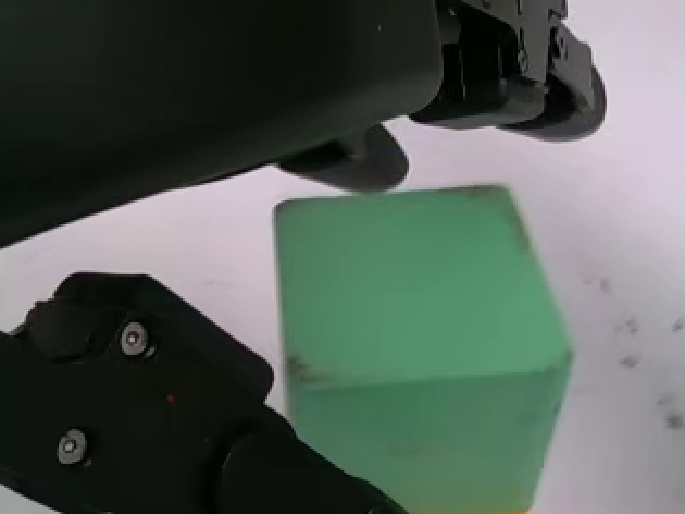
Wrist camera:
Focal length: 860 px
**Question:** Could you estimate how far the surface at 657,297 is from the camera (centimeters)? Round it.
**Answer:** 34 centimeters

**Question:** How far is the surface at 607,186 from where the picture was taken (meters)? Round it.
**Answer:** 0.39 meters

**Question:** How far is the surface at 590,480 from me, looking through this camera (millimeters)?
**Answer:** 282 millimeters

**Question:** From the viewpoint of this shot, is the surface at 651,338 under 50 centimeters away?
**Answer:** yes

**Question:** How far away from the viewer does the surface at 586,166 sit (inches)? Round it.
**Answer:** 16 inches

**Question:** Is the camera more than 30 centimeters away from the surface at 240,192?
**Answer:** yes

